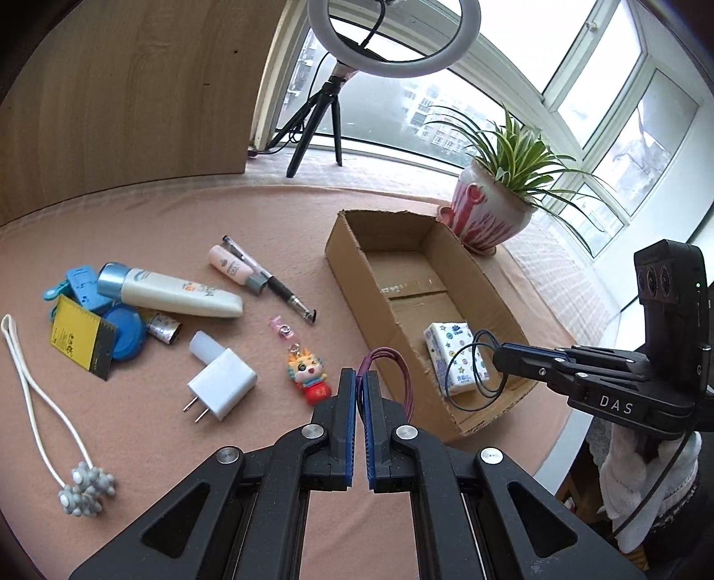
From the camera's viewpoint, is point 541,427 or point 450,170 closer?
point 541,427

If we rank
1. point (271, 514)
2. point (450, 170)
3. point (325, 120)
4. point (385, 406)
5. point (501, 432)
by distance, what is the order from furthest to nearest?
point (450, 170)
point (325, 120)
point (501, 432)
point (385, 406)
point (271, 514)

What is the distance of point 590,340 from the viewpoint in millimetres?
537

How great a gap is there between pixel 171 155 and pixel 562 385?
0.513 metres

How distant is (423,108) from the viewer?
579 millimetres

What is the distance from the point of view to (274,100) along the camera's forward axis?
0.381 meters

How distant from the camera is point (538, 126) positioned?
0.682 meters

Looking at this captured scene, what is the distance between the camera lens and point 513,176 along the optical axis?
0.370 m

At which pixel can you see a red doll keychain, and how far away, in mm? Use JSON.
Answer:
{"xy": [310, 379], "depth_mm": 220}

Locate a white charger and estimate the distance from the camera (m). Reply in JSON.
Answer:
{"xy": [221, 386], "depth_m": 0.179}

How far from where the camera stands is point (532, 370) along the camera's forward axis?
0.475ft

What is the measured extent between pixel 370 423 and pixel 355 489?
14.7cm

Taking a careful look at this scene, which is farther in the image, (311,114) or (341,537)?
(311,114)

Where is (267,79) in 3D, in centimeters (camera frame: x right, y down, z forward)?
(-16.3, -40.5, 35.0)

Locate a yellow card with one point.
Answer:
(78,337)

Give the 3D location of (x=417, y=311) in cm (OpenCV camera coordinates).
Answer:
(7.2, 0.8, 33.1)

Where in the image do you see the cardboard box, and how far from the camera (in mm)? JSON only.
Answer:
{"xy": [353, 286], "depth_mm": 280}

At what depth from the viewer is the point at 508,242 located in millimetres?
628

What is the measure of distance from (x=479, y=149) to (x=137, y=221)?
57.8 cm

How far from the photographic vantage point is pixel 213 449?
0.167 metres

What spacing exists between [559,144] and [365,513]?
140.2 centimetres

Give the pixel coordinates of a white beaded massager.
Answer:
(85, 489)

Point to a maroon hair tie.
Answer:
(408, 386)
